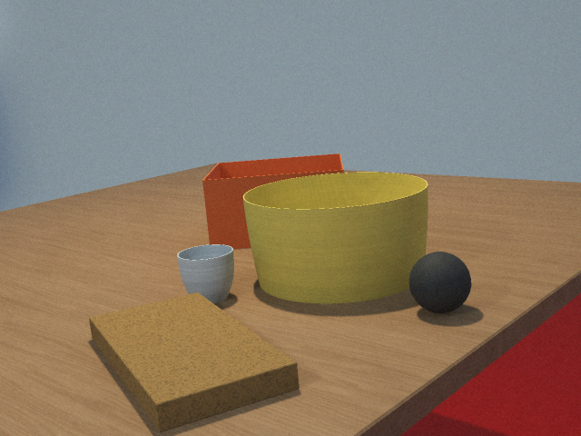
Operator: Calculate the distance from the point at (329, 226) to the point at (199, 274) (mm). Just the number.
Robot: 169
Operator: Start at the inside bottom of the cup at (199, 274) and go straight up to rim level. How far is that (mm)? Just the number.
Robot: 55
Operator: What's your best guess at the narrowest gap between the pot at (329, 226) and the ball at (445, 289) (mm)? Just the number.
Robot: 41
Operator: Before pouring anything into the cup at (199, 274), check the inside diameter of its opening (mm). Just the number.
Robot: 66
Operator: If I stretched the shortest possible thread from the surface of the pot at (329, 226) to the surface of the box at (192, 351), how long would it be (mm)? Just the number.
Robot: 89
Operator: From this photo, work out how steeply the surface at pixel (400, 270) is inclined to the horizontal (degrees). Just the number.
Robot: 82
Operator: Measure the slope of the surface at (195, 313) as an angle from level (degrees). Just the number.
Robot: 0
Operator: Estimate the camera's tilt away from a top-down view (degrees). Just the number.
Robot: 77
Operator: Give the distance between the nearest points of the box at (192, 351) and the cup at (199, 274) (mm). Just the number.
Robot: 16
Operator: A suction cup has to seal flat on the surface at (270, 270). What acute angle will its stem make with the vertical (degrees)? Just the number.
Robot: 83
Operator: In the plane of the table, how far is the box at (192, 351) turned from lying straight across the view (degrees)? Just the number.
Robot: 62
